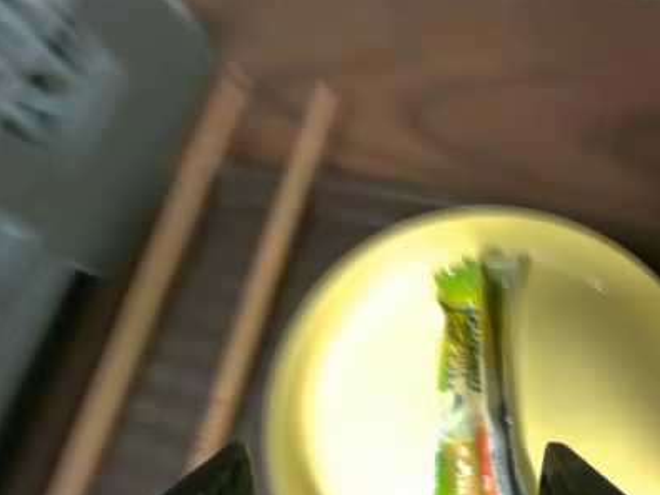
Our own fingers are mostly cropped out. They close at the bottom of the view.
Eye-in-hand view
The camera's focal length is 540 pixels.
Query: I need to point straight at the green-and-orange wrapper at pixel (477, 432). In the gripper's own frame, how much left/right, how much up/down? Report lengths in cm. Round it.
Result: 4 cm to the right, 8 cm down
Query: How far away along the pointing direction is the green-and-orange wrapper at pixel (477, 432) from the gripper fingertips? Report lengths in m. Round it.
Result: 0.12 m
